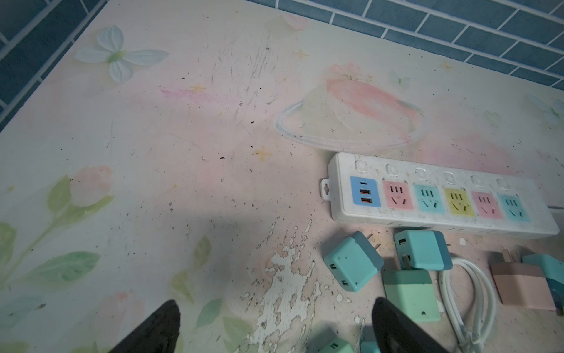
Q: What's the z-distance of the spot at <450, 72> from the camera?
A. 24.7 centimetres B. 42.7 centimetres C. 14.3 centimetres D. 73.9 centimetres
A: B
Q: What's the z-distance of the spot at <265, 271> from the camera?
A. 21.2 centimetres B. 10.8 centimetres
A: A
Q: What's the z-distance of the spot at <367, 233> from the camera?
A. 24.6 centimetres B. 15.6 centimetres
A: A
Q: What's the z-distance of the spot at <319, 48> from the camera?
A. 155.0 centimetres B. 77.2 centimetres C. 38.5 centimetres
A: C
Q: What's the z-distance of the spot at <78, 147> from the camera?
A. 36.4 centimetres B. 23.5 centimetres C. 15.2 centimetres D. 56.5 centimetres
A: B
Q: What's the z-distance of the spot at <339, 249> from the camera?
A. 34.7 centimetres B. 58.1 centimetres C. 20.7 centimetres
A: C
